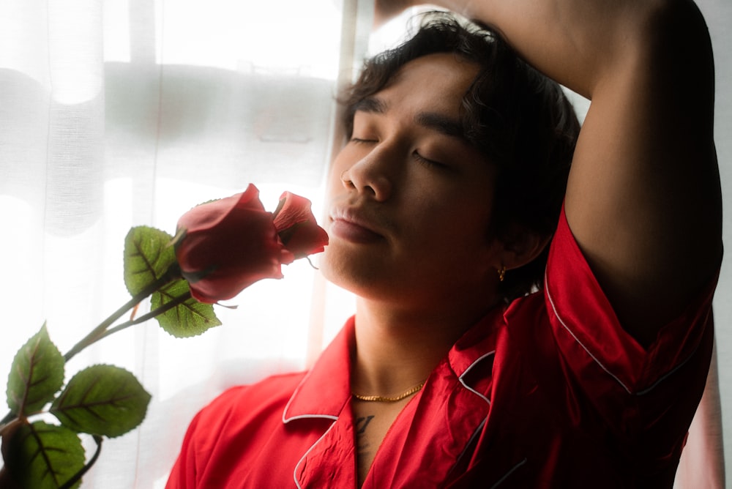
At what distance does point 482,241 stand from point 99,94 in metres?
0.60

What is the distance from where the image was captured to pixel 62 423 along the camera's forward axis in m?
0.40

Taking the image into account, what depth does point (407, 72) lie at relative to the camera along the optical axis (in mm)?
905

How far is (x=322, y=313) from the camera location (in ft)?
3.62

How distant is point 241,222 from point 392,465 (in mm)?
476

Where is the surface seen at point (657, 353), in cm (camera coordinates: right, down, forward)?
(34, 13, 63)

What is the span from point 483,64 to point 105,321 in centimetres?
70

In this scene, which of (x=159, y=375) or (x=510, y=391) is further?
(x=159, y=375)

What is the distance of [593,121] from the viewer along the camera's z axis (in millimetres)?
646

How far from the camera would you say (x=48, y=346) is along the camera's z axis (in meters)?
0.39

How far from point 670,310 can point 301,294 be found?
64cm

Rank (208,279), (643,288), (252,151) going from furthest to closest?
(252,151)
(643,288)
(208,279)

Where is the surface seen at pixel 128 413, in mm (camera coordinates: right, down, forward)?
(-178, 127, 405)

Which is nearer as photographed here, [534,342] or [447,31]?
[534,342]

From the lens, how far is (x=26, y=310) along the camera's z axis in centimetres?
75

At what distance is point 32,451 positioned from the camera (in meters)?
0.40

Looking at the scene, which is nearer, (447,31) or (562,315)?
(562,315)

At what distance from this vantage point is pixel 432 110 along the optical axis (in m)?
0.81

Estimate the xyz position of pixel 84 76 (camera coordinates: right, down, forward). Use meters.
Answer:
(-0.38, -0.22, 0.72)

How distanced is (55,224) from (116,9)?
12.6 inches

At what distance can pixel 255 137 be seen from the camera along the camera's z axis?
936mm

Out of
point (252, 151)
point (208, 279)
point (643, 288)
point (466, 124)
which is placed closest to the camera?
point (208, 279)

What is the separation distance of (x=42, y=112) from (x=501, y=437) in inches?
29.2
